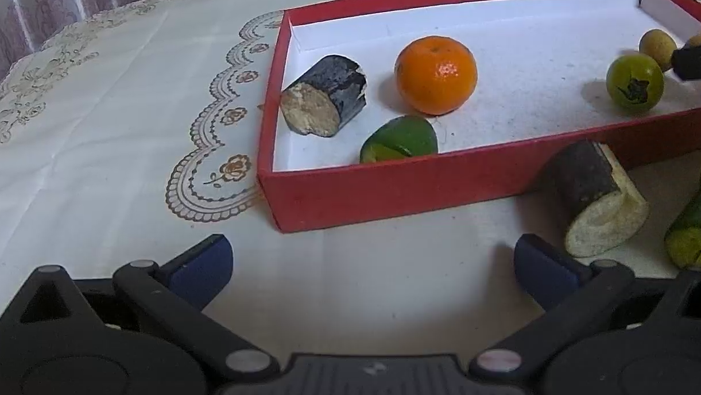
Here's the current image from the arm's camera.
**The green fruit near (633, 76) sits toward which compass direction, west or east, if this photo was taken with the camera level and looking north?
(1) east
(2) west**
1

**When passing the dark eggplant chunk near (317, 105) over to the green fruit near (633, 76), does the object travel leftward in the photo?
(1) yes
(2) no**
2

